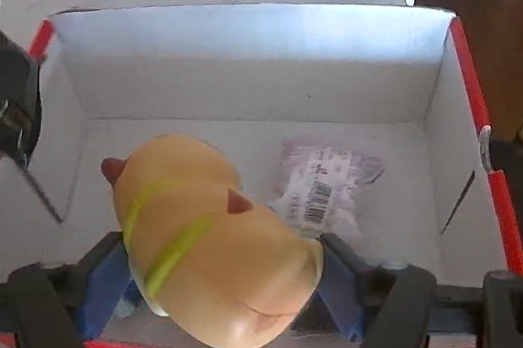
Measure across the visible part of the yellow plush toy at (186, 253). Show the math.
True span ~ 3.7 cm
Opposite edges: (145, 298), (242, 193)
Span in pixels = sqrt((242 - 145)**2 + (298 - 193)**2) = 143 px
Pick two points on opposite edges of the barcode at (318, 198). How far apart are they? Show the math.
True span ~ 2.5 cm
Opposite edges: (313, 223), (322, 182)
Span in pixels = sqrt((322 - 313)**2 + (223 - 182)**2) = 42 px
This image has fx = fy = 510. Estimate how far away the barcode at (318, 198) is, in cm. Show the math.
Distance = focal length * true span / span in pixels = 510 * 2.5 / 42 = 30.4 cm
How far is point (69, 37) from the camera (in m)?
0.343
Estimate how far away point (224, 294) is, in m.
0.114
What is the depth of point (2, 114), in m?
0.164
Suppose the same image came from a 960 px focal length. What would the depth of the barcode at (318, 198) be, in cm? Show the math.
Distance = focal length * true span / span in pixels = 960 * 2.5 / 42 = 57.1 cm
